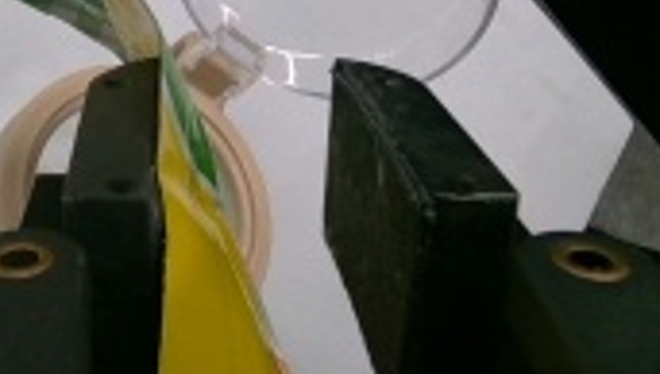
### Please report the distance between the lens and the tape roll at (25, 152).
Somewhere near 19.8 cm.

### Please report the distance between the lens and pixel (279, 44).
Somewhere near 22.9 cm.

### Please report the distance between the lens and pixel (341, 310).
Somewhere near 36.3 cm.

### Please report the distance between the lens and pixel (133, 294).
Somewhere near 8.0 cm.

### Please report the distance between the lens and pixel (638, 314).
Somewhere near 7.4 cm.

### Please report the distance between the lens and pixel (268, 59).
Somewhere near 23.2 cm.

